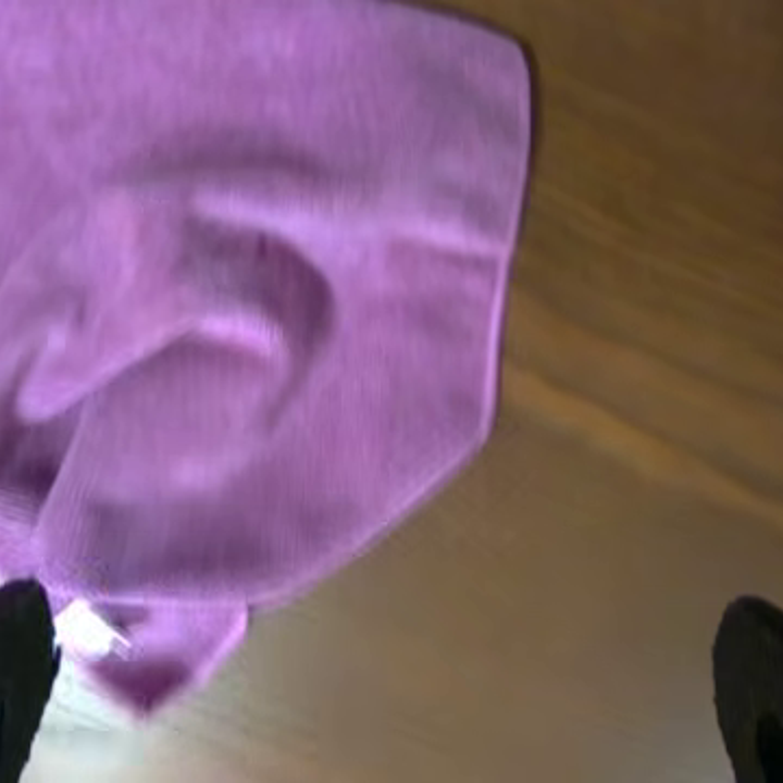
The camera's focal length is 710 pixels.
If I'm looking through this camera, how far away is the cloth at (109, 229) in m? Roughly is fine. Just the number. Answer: 0.25
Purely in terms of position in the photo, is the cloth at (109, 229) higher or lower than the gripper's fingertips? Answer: higher
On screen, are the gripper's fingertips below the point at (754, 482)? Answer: yes
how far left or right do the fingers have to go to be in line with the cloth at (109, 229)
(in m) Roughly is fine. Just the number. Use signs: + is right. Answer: -0.10
